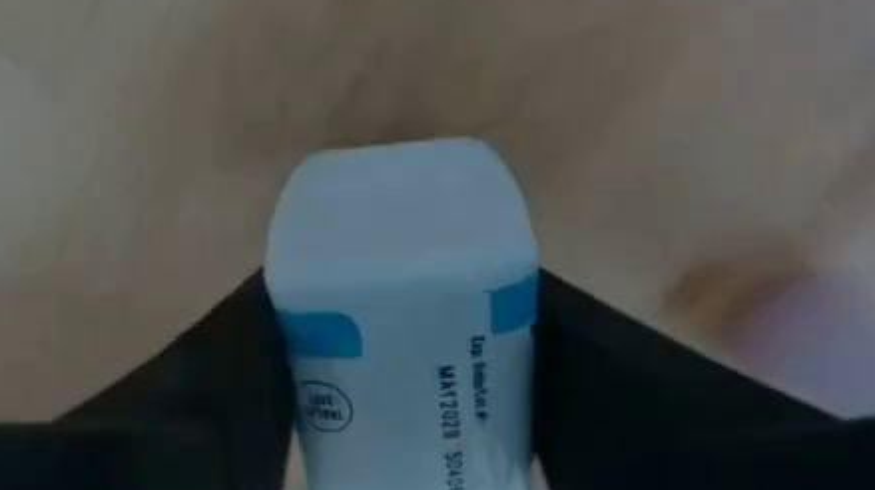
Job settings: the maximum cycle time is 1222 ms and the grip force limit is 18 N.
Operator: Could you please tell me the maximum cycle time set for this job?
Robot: 1222 ms
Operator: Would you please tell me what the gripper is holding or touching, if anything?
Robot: It is holding a white container with blue patches and printed text.
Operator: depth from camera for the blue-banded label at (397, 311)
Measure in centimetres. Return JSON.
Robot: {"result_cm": 7.9}
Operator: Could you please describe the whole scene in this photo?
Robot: A white container with rounded upper corners, blue patches and small dark printed text is held between two dark gripper fingers. The background is a blurry brownish-beige surface, with an indistinct orange-brown and pale purple shape at the right. The image is fairly dark overall.
